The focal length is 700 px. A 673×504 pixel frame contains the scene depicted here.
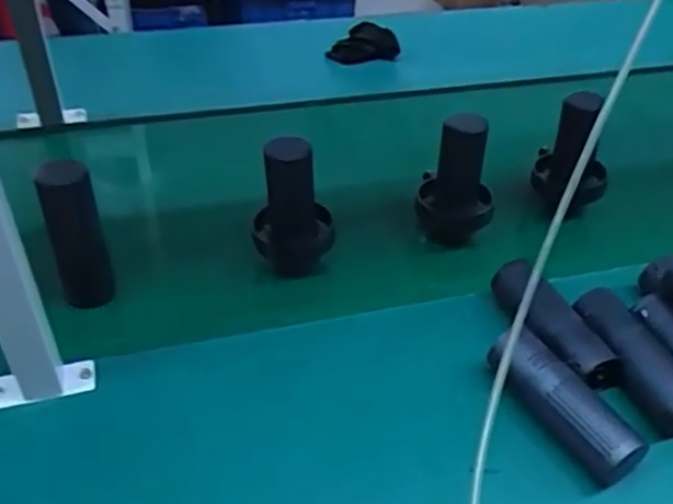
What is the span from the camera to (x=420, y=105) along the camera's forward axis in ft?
3.94

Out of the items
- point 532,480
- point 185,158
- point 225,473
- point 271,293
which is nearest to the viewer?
point 532,480

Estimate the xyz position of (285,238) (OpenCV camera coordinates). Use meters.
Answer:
(-0.061, -0.016, 0.830)

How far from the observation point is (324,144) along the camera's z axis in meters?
1.23

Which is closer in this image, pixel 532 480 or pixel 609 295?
pixel 532 480

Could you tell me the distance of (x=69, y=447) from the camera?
2.324 ft

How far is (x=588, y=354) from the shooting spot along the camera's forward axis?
705 millimetres

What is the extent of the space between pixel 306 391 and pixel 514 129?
76.8 cm

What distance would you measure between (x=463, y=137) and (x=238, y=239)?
294 millimetres

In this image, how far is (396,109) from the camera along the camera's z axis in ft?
3.83

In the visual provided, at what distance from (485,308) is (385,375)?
135 mm

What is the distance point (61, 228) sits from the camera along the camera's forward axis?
746 mm

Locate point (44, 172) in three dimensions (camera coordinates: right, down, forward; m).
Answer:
(-0.304, -0.083, 0.723)

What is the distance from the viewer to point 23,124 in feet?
3.60

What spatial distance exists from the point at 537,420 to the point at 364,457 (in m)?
0.18

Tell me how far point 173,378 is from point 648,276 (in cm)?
54.7

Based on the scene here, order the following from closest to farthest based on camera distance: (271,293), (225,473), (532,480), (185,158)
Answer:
(532,480) < (225,473) < (271,293) < (185,158)

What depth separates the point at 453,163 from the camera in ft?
2.81

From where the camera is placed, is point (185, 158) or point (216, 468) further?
point (185, 158)

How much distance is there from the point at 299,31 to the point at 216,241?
702mm

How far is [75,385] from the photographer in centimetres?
69.3

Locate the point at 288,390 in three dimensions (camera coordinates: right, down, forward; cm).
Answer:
(-5.1, 15.0, 75.0)

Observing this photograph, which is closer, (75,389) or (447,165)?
(75,389)
